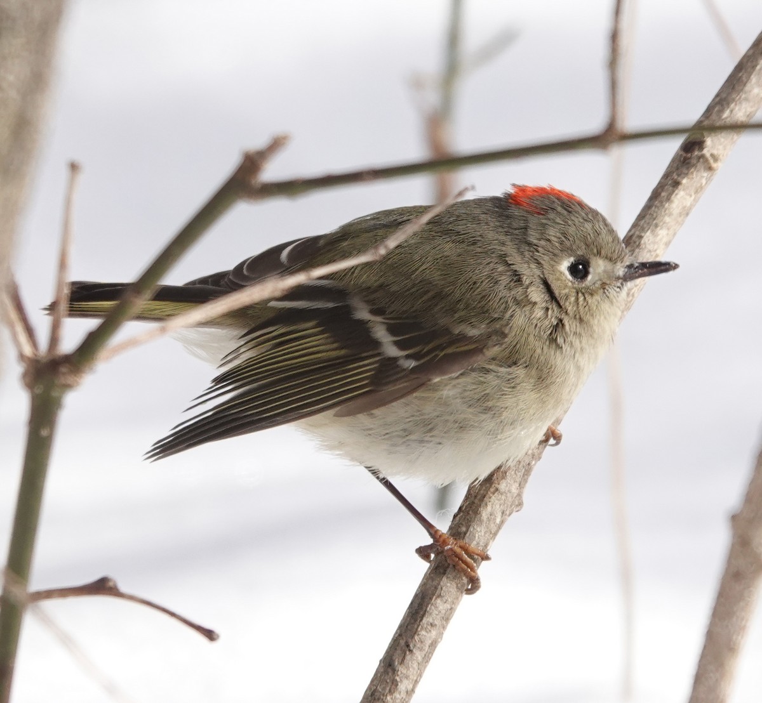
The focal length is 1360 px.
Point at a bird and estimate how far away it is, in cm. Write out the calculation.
Pixel: (410, 339)
Edges: (67, 312), (675, 266)
Size in the image = √((675 − 67)² + (312 − 266)²) = 610 px
Real size ≈ 9.4 cm
Depth = focal length × real size ÷ size in the image = 1360 × 9.4 ÷ 610 = 21.0 cm
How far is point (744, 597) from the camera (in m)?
0.14
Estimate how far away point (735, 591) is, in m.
0.14
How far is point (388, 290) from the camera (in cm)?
21.0
